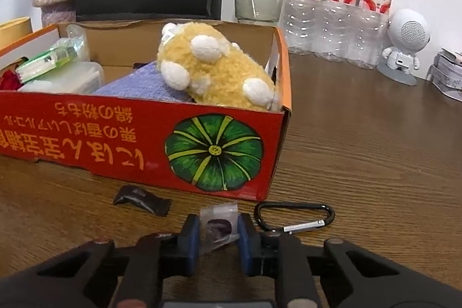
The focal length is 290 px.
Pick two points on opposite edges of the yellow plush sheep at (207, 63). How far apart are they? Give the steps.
True span ~ 8.9 cm
Edges: (158, 55), (269, 75)
Span in pixels = sqrt((269 - 158)**2 + (75 - 55)**2) = 113 px
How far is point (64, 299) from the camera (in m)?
0.053
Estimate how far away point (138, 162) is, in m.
0.190
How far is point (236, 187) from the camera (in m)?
0.189
